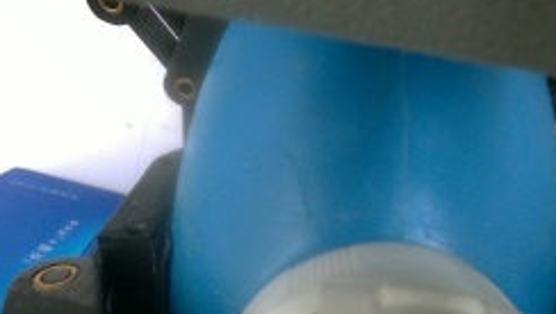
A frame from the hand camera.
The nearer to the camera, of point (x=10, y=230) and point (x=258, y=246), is point (x=258, y=246).
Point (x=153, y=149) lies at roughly 354 mm from the camera.
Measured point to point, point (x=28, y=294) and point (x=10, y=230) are 244 mm apart.
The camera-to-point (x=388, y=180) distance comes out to 67 mm.
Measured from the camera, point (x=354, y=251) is 62 mm away.
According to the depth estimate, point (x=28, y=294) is 66 mm from the camera.
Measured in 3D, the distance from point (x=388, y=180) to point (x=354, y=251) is 12 mm.
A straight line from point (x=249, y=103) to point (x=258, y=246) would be 22 mm long.
